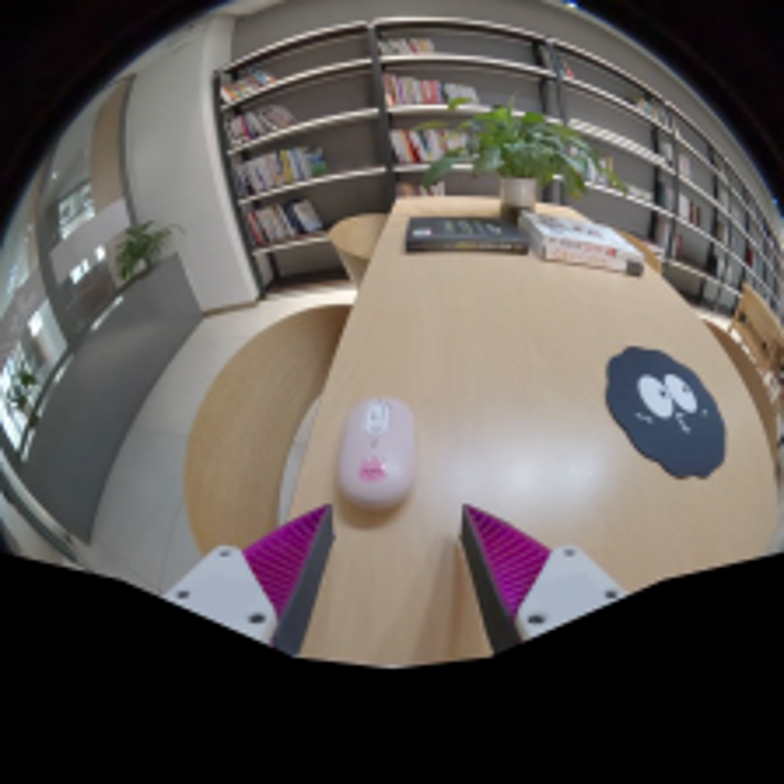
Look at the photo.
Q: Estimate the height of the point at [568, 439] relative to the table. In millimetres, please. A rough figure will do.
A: ~0 mm.
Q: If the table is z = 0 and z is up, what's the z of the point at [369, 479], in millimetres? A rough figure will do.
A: ~33 mm.
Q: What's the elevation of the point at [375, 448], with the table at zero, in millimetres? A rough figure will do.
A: ~32 mm.
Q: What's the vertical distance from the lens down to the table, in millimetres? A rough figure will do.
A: ~219 mm.
